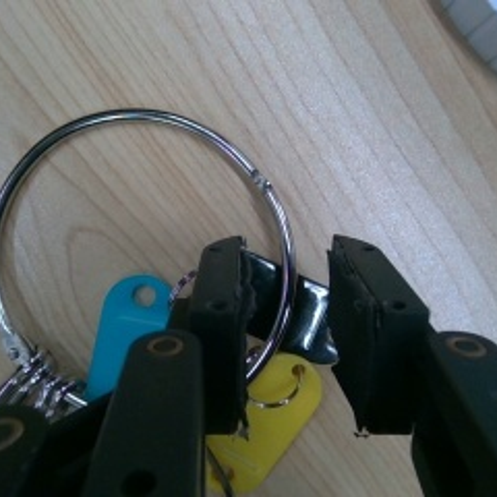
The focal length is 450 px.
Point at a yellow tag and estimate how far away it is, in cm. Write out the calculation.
Location: (284, 388)
Endpoints: (225, 471), (310, 365)
Span in pixels = √((310 - 225)² + (471 - 365)²) = 136 px
True span ≈ 4.0 cm
Depth = focal length × true span / span in pixels = 450 × 4.0 / 136 = 13.2 cm
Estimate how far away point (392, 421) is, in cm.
7.7
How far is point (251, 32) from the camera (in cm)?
13.0
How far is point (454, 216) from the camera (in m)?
0.134
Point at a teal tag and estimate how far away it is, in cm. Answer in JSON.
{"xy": [135, 301], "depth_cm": 12.9}
